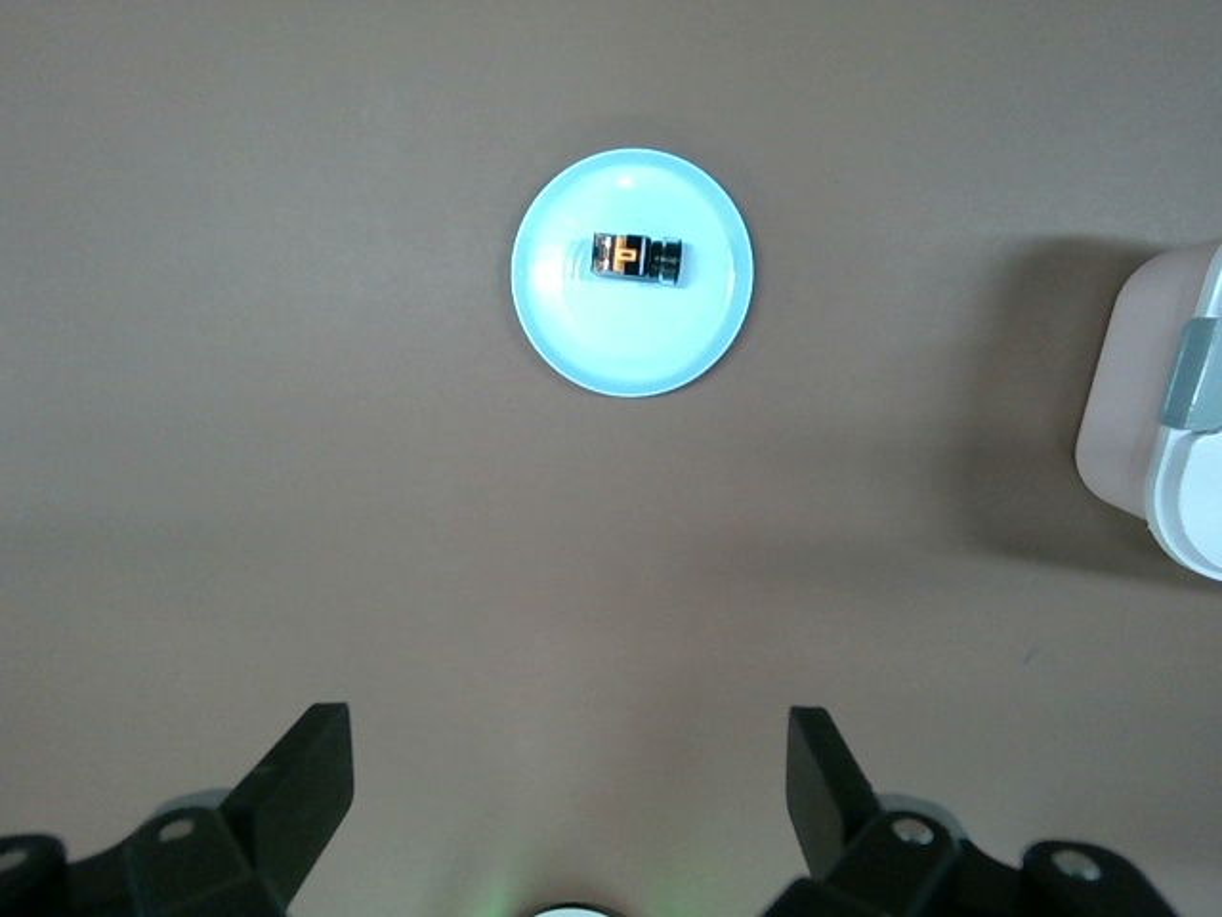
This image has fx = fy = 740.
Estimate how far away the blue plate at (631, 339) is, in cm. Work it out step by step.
True size ≈ 18.6 cm
Edges: (632, 149), (632, 396)
Size in pixels = 396 − 149 = 247 px
Depth = focal length × true size / size in pixels = 740 × 18.6 / 247 = 55.7 cm
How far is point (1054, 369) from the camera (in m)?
0.58
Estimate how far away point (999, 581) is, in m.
0.61
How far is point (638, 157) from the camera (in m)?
0.56
